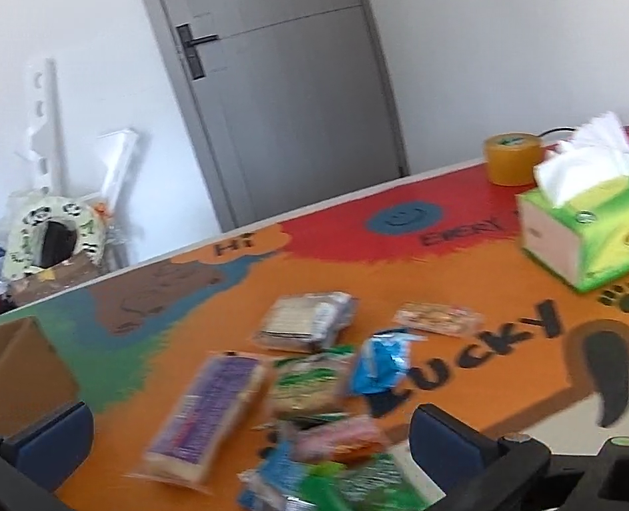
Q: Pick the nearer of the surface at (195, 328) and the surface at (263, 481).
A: the surface at (263, 481)
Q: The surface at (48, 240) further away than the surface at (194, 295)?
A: yes
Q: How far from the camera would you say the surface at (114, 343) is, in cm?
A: 47.8 cm
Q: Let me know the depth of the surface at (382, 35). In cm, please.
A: 187.7 cm
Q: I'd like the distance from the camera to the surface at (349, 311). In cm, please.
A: 40.3 cm
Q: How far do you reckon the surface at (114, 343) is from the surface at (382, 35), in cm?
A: 177.9 cm
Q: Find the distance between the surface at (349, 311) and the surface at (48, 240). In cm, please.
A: 161.4 cm
